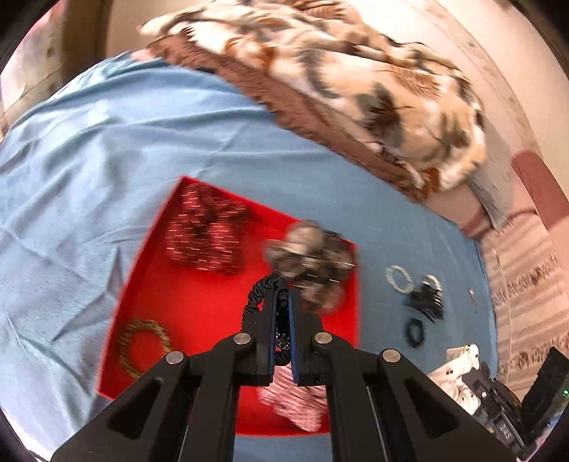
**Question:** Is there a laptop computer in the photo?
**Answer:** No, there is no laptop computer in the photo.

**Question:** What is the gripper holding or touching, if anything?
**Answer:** A black hair tie

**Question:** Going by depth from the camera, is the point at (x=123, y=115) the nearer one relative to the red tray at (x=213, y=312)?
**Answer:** no

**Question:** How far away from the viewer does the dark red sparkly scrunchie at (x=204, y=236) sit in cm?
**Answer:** about 21.0 centimeters

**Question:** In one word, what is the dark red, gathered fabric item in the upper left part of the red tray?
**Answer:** Scrunchie

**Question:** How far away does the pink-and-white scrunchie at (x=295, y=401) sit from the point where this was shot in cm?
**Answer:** about 15.8 centimeters

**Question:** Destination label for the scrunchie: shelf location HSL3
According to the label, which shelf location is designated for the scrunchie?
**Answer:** Shelf location HSL3

